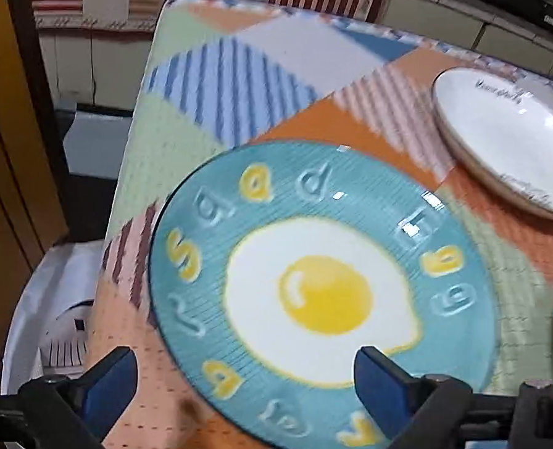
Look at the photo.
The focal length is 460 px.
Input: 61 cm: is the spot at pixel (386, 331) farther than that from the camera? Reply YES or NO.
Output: NO
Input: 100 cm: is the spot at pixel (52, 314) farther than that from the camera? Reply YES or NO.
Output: NO
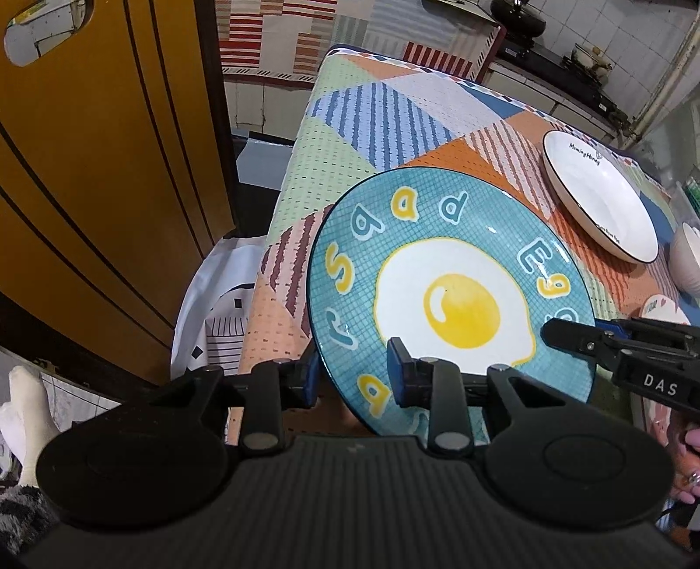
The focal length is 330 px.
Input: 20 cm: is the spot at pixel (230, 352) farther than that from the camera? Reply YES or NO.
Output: YES
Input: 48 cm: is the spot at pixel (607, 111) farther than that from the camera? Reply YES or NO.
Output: YES
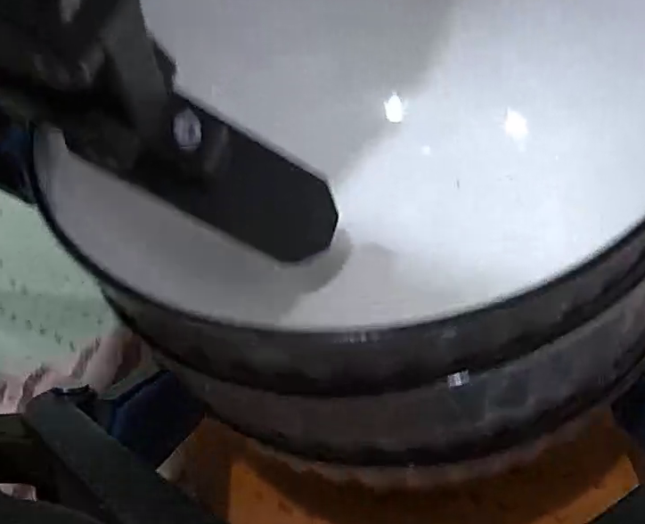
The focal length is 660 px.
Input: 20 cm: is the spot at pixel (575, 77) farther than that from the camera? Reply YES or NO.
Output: NO
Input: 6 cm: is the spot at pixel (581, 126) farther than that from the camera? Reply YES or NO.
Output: YES
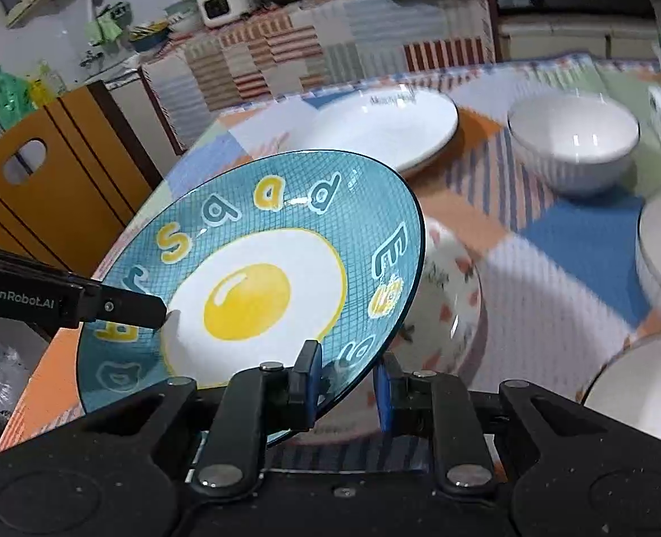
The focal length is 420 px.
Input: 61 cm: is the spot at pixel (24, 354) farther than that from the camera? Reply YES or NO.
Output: YES
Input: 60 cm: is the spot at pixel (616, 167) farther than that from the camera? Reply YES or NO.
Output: NO
